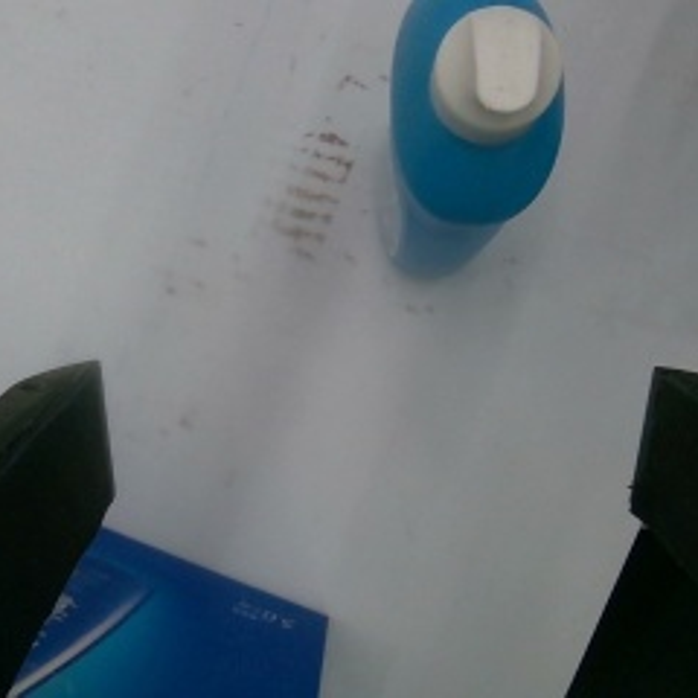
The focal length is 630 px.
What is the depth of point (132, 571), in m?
0.332
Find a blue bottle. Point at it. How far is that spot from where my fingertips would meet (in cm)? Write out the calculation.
Where the fingertips would meet: at (359, 391), depth: about 11.4 cm
Blue bottle: at (478, 65), depth: about 15.6 cm
Ahead = object depth - fingertip depth = 15.6 - 11.4 = 4.2 cm
Right of the fingertips: about 3.3 cm
Down from the fingertips: about -7.8 cm
Straight-line distance = sqrt(ahead^2 + right^2 + down^2) = sqrt(4.2^2 + 3.3^2 + (-7.8)^2) = 9.5 cm
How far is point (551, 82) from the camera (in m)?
0.163
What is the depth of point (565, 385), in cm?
34.8
